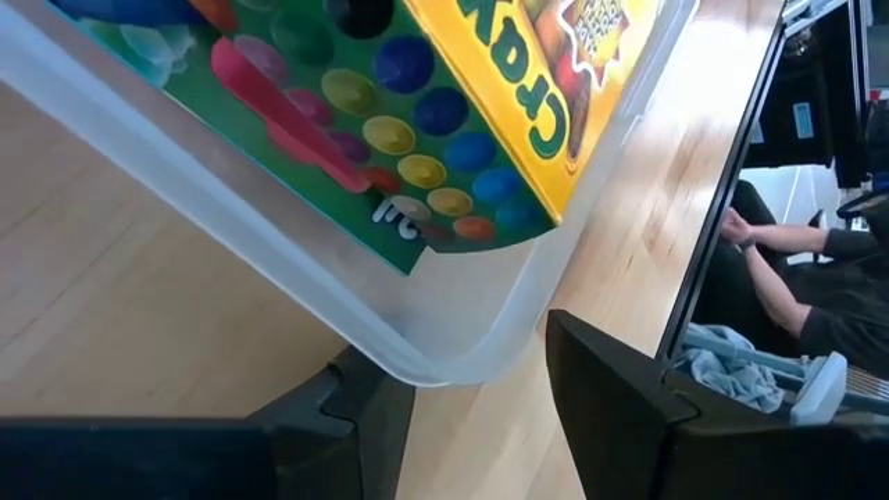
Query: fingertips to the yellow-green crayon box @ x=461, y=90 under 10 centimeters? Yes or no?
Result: yes
